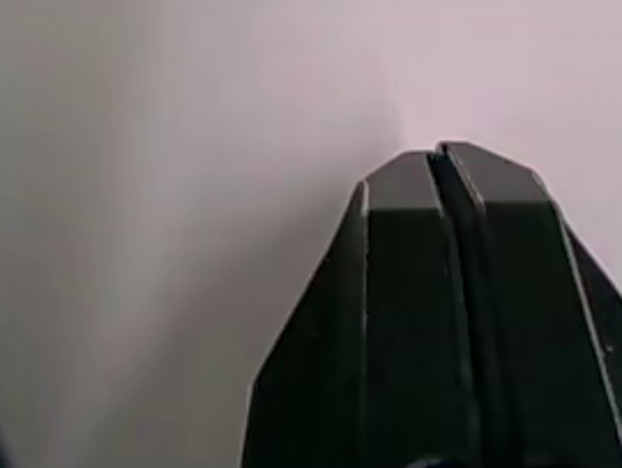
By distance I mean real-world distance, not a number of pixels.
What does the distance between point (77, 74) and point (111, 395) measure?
0.123 feet

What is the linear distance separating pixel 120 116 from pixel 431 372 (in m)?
0.06

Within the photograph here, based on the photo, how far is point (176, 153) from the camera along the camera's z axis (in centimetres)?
10.5

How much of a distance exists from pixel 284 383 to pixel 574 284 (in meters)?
0.02

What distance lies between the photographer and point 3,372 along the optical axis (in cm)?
10.3

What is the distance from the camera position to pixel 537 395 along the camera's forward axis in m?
0.06

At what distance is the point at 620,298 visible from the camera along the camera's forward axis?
0.07 metres

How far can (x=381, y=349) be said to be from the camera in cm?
6.4

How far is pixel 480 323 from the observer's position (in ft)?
0.21

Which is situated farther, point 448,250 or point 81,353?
point 81,353

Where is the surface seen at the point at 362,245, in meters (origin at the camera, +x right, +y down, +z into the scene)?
(0.004, 0.001, 0.072)

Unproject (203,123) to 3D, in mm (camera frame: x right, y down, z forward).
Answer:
(-12, -13, 107)

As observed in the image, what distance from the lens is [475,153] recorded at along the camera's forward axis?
8.5 centimetres

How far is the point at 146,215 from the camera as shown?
10.2cm

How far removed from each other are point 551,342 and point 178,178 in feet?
0.17

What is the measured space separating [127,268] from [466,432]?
0.171 ft

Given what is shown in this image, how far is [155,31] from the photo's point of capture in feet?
0.37

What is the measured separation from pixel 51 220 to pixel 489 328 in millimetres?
57

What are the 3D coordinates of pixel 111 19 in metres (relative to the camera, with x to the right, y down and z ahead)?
(-0.025, -0.027, 0.114)
